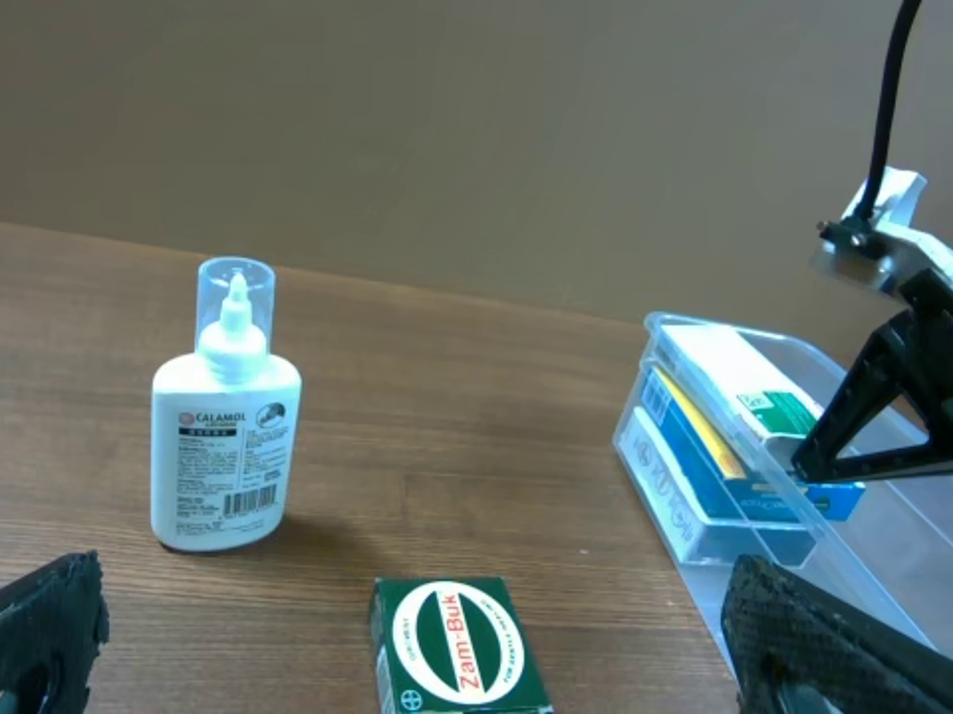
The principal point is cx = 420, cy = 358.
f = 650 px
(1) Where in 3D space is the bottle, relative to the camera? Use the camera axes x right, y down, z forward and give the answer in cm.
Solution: [-7.8, 1.2, 26.3]
